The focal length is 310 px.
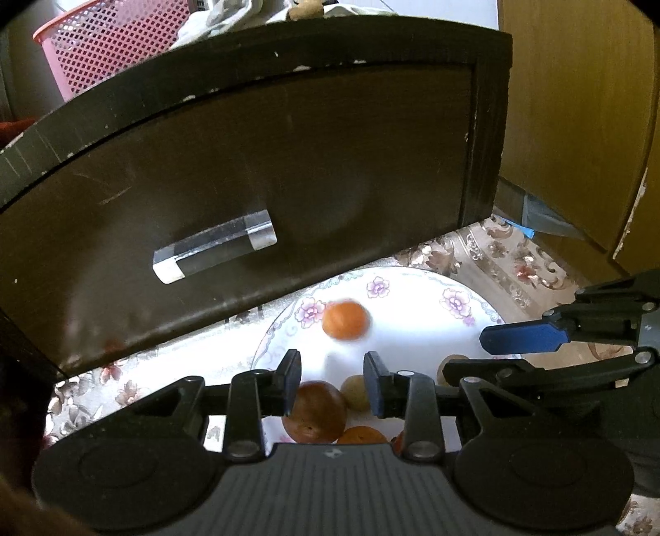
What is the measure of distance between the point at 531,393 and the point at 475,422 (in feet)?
0.170

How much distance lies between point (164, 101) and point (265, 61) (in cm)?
6.3

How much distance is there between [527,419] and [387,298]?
18.1cm

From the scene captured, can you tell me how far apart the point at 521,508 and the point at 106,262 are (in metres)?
0.257

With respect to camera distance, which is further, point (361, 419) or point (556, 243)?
point (556, 243)

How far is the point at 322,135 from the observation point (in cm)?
18.9

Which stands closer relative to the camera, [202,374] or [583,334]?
[583,334]

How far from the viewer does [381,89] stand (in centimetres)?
17.7

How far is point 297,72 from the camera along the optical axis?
15.3 centimetres

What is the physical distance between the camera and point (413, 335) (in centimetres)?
22.6

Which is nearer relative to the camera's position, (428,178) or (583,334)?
(583,334)

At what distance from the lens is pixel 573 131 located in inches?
17.96

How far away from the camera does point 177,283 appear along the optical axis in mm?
222

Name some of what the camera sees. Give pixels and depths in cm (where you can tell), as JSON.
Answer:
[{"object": "small tan fruit", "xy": [357, 392]}, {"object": "white floral plate", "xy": [417, 326], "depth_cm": 22.9}, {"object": "blurred orange fruit", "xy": [345, 320], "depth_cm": 22.0}, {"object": "pink basket", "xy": [120, 45]}, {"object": "dark orange fruit", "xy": [316, 410], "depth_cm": 16.3}, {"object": "clear handle", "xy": [215, 252]}]

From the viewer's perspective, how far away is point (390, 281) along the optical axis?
24.0cm

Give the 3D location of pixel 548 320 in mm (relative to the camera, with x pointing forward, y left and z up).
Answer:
(131, -113, -19)

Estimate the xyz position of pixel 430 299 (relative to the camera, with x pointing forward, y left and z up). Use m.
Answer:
(0.230, -0.076, -0.011)

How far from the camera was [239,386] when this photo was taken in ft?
0.295
